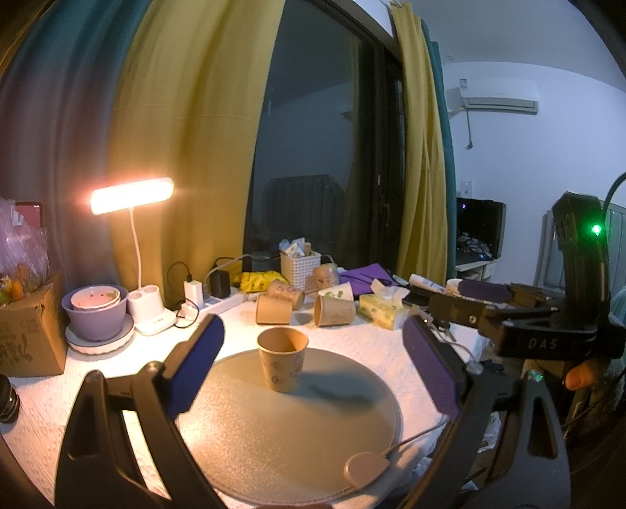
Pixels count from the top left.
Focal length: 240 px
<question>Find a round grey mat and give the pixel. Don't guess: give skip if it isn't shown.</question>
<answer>x=306, y=442</answer>
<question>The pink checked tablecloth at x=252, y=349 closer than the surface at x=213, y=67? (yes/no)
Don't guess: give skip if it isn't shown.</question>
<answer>skip</answer>
